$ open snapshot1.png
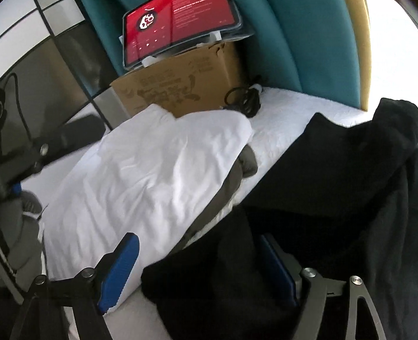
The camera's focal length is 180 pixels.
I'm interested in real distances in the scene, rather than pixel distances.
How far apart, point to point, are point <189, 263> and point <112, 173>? I get 16.3 centimetres.
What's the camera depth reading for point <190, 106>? It's 32.3 centimetres away.
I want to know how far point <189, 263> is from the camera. It's 13.3 centimetres away.
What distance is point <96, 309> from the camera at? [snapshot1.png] Estimated at 4.2 centimetres.
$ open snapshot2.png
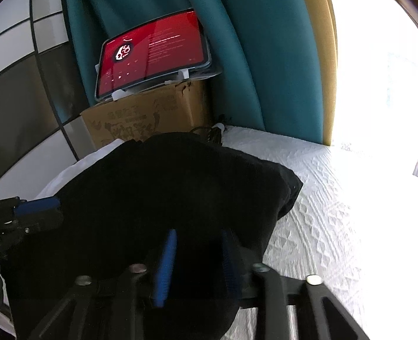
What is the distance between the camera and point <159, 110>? Close to 29.0 centimetres.
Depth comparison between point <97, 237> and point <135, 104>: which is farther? Point <135, 104> is further.
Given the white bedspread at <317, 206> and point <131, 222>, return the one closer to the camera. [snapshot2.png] That would be point <131, 222>.
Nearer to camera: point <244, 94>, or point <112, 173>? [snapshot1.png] Point <112, 173>, I think.
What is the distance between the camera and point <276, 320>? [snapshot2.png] Depth: 4.4 centimetres.
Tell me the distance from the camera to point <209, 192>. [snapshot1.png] Roughly 17.5 centimetres from the viewpoint.
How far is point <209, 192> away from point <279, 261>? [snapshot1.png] About 10.6 centimetres apart.
